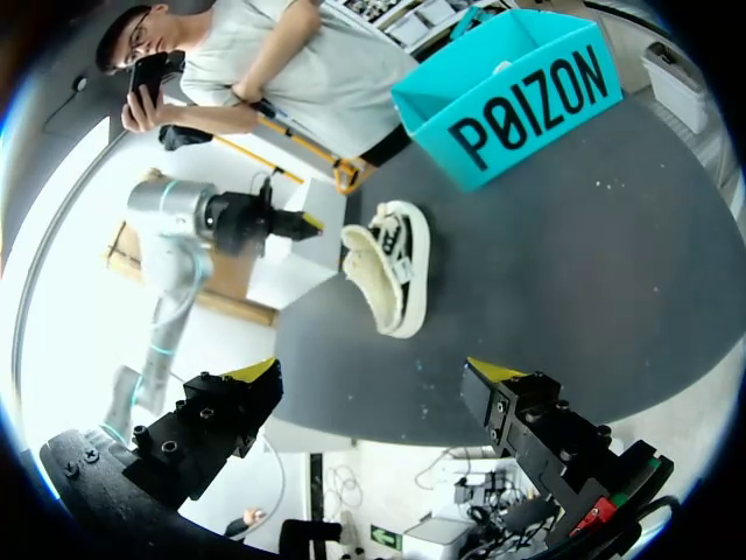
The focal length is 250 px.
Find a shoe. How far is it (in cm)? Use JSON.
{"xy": [392, 270], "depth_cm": 36.6}
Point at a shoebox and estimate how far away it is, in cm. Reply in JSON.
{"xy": [525, 93], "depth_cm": 22.1}
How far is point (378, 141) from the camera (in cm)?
66.5
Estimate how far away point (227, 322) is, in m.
1.417
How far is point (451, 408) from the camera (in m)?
0.283
